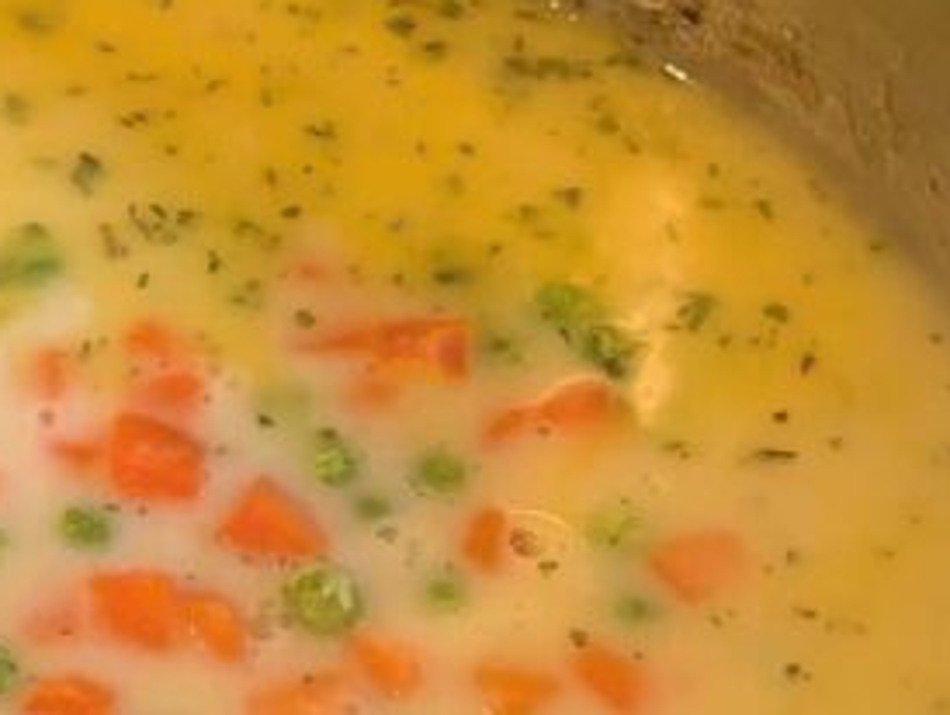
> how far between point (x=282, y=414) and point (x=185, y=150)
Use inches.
1.7 in
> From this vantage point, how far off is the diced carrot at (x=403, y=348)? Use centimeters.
55.7 cm
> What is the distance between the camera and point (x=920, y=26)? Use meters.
0.541 m
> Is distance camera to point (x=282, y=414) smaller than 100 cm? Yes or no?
yes
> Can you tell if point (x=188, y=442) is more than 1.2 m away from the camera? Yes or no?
no
